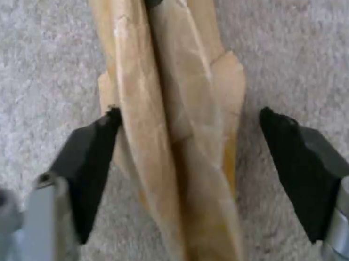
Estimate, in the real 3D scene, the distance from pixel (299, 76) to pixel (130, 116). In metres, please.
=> 0.088
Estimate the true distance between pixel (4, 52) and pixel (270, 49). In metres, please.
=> 0.157
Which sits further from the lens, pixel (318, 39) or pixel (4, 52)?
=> pixel (4, 52)
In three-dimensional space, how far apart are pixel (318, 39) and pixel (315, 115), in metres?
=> 0.029
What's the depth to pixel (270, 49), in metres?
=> 0.120
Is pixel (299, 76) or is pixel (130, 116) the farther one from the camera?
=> pixel (299, 76)
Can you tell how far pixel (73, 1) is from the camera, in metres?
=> 0.133
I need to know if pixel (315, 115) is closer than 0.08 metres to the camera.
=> Nope
